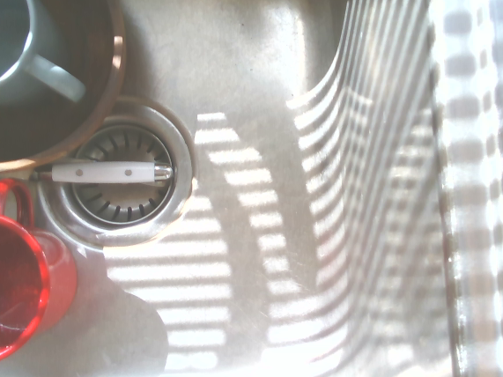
In this photo, the way the grey-blue mug at (35, 65) must go, left or right, to reach the round metal drain strainer is right.
Sliding the white handle over to the grey-blue mug at (35, 65) would move it in the image in this vertical direction: up.
The vertical direction in the picture that takes the glossy red mug at (57, 280) to the grey-blue mug at (35, 65) is up.
Along the image's vertical axis, the glossy red mug at (57, 280) is displaced from the round brown bowl at (68, 121) in this direction: down.
